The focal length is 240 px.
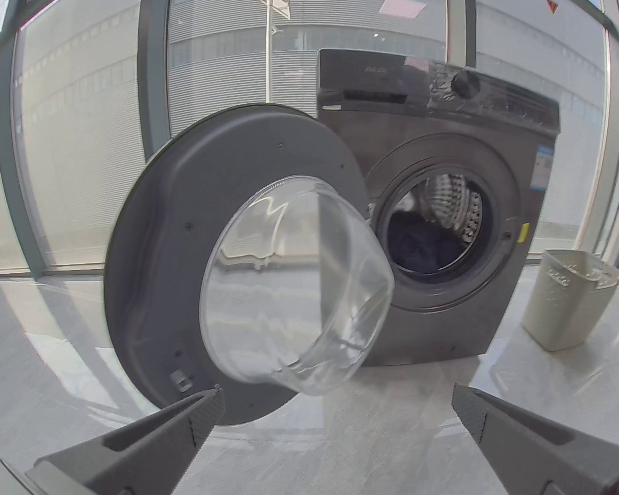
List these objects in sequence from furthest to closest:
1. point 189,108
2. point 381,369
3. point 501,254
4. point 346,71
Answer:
1. point 189,108
2. point 381,369
3. point 501,254
4. point 346,71

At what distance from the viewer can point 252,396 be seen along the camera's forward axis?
300mm

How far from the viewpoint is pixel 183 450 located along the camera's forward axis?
62 millimetres

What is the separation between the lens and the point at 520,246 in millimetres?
512

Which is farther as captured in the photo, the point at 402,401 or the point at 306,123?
the point at 402,401

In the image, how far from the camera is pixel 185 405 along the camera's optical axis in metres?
0.076

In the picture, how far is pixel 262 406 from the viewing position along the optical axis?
321 millimetres

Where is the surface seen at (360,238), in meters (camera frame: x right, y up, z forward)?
(0.072, 0.014, 0.342)

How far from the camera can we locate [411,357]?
0.682 metres

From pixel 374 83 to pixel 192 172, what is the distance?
15.11 inches

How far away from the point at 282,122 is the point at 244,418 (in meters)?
0.383

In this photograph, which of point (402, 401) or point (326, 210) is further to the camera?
point (402, 401)

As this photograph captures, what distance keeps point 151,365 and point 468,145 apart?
63.1 cm

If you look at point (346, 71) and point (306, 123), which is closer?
point (306, 123)

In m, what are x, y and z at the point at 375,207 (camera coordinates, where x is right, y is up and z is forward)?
(0.141, 0.086, 0.509)

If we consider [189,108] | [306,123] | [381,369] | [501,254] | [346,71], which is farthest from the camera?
[189,108]

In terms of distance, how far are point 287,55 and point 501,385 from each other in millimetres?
1580

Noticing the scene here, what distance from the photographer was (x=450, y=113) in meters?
0.406

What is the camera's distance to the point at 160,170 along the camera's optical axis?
0.588 ft

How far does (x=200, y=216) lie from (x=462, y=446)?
2.466 ft

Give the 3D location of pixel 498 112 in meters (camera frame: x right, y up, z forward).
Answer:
(0.386, 0.295, 0.389)

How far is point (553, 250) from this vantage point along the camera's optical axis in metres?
0.714

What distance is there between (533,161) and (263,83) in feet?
3.669
